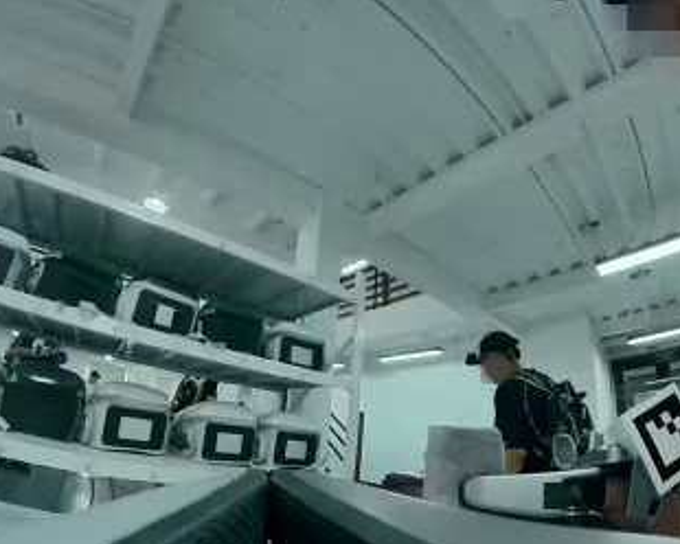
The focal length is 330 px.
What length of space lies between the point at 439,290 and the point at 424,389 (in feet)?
8.152

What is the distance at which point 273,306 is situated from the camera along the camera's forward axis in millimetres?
1800

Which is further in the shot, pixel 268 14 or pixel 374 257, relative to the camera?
pixel 374 257

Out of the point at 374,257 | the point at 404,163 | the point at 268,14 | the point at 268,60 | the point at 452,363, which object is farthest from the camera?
the point at 452,363

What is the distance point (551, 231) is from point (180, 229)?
3.019 metres

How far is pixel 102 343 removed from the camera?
1.219 meters

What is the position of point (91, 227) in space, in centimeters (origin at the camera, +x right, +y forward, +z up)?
(-100.7, 111.5, 21.2)

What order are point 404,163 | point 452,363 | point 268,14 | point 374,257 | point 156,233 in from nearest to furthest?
point 156,233
point 268,14
point 404,163
point 374,257
point 452,363

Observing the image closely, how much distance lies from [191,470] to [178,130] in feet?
6.428

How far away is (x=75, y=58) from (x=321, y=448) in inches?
100.46

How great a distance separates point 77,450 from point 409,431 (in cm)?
522.2

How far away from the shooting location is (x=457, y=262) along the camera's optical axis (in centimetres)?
347.4

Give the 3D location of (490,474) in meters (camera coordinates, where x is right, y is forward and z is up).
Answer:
(0.128, 0.236, -0.159)

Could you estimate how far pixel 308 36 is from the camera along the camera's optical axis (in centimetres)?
150.8

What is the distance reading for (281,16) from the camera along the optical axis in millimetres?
1404

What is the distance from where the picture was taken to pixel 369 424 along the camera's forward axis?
5.379 m

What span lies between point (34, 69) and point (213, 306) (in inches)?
72.89

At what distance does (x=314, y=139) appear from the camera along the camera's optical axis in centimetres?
214.9

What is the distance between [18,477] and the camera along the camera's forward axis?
1.853 meters

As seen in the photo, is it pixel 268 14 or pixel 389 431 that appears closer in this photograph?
pixel 268 14

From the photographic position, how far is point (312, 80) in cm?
174.6

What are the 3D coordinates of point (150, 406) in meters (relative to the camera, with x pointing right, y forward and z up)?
(-0.688, 1.018, -0.499)
